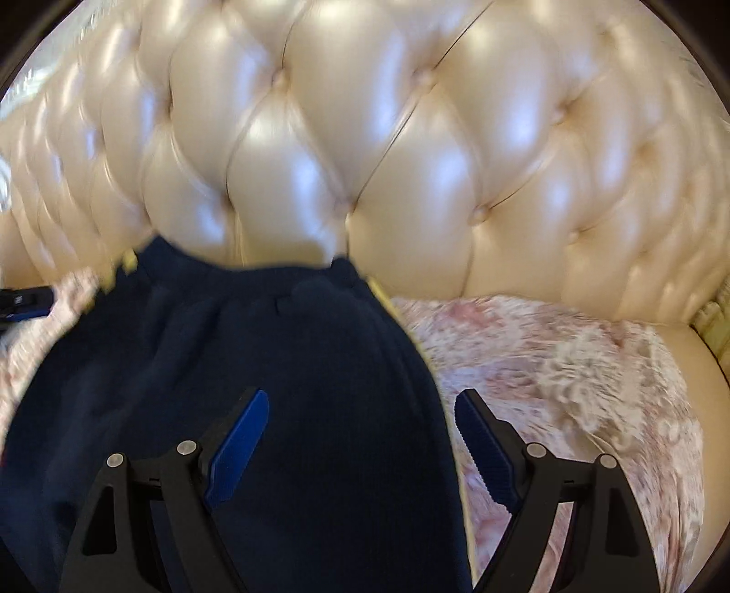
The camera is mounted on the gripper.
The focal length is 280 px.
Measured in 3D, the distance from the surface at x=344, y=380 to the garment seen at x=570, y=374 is 8.6 inches.
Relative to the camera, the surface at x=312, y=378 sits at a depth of 7.6 inches.
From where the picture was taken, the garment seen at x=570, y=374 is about 8.4 inches away.
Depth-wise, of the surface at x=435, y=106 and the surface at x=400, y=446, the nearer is the surface at x=400, y=446.
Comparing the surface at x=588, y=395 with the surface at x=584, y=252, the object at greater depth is the surface at x=584, y=252.
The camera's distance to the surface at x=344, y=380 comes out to 7.4 inches.
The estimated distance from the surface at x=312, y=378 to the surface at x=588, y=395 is 9.9 inches.
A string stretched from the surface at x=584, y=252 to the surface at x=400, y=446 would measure 12.2 inches.
